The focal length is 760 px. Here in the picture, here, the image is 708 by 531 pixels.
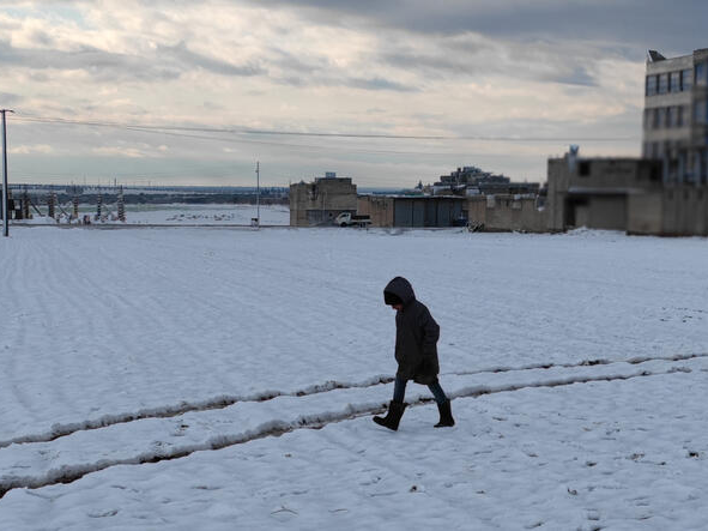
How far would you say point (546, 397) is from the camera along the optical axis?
11395 mm

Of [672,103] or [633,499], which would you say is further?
[633,499]

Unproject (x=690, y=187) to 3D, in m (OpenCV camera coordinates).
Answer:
(0.88, -0.20, 1.98)

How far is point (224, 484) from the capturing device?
7.70m

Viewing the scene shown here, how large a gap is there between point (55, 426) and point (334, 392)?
404 centimetres

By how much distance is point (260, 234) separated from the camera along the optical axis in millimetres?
72974

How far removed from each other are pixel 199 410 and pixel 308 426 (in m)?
1.70

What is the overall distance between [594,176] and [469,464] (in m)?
6.64

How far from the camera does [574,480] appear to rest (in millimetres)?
7753

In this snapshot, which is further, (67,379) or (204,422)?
(67,379)

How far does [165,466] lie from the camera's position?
828 centimetres

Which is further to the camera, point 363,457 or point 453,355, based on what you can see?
point 453,355

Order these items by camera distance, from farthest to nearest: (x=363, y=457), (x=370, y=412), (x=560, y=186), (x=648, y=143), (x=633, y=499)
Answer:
(x=370, y=412), (x=363, y=457), (x=633, y=499), (x=560, y=186), (x=648, y=143)

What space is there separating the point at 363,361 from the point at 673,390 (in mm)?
5283

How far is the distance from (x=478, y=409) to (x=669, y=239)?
27.9 ft

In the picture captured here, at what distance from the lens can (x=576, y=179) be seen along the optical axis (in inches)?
87.9

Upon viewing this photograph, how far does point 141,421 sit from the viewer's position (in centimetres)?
1002

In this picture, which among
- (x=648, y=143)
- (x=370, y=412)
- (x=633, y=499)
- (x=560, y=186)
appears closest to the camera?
(x=648, y=143)

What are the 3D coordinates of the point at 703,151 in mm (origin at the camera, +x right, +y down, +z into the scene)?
(856, -278, 1847)

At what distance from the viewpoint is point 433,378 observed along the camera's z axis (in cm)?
916

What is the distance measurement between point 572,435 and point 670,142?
810 cm

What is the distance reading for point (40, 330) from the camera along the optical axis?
56.1 ft

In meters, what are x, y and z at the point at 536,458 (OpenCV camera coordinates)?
(2.05, 2.17, 8.50)
